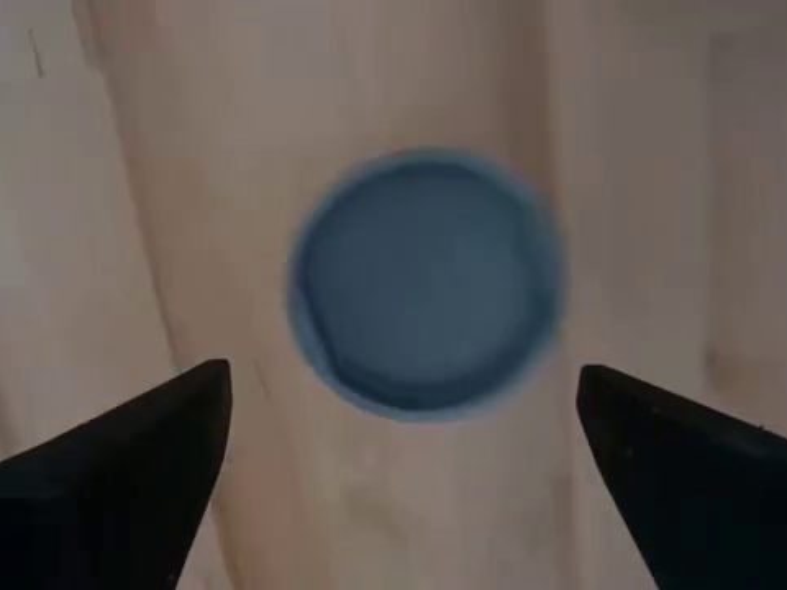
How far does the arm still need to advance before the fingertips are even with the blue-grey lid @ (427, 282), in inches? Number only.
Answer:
3.0
